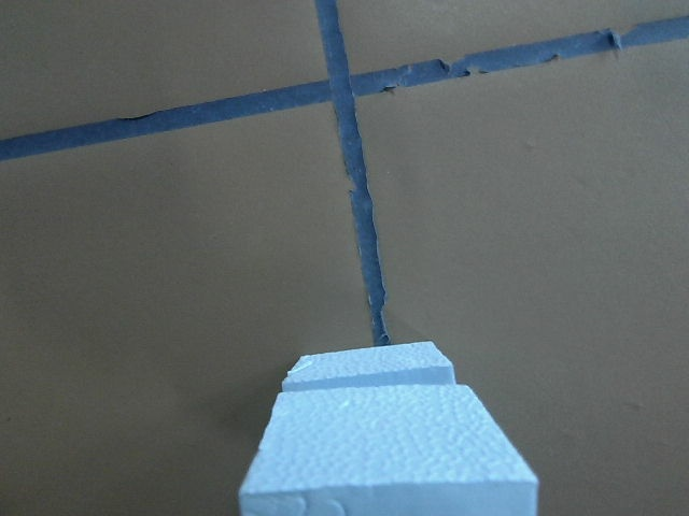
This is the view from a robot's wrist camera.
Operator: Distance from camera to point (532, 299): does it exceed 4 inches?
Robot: Yep
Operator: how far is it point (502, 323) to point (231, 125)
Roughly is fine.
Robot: 6 inches
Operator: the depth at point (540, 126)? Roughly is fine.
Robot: 9 inches
